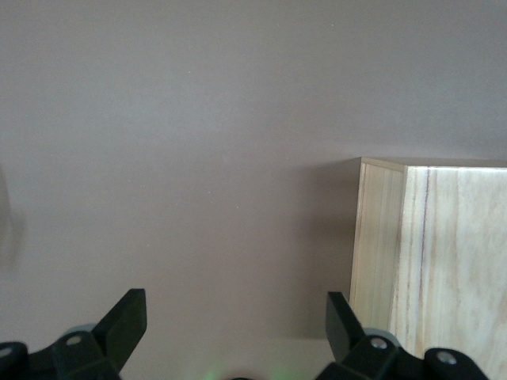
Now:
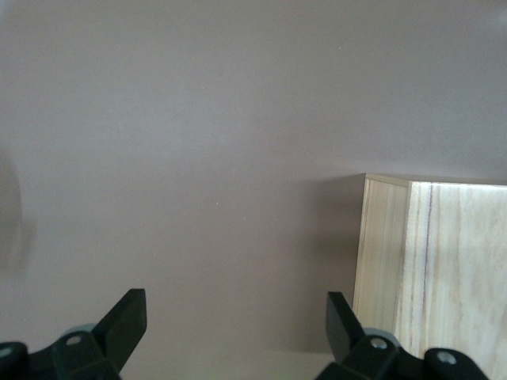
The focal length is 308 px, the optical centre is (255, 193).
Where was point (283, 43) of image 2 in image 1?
[273, 22]
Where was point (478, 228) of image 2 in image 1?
[476, 213]
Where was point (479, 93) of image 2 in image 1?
[480, 68]
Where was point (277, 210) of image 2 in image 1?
[271, 197]
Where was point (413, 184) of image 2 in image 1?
[409, 168]
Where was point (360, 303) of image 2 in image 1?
[357, 290]
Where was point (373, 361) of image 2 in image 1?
on the gripper
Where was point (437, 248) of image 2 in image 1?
[434, 234]
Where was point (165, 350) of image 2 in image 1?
[164, 340]
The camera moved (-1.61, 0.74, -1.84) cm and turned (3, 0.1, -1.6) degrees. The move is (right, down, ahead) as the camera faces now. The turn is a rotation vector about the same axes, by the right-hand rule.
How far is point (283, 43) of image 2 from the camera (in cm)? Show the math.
Match in image 1: (273, 22)
Lens distortion: small
Without the rotation = (273, 22) rotated by (-3, -0.1, 1.6) degrees = (276, 43)
Shift in x = 276 - 283 = -7 px, too small to triangulate
Depth ≈ 61.3 cm
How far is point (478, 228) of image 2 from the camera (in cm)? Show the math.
Match in image 1: (476, 213)
Lens distortion: small
Without the rotation = (476, 213) rotated by (-3, -0.1, 1.6) degrees = (475, 235)
Shift in y = 235 - 228 = 7 px, too small to triangulate
Depth ≈ 43.3 cm
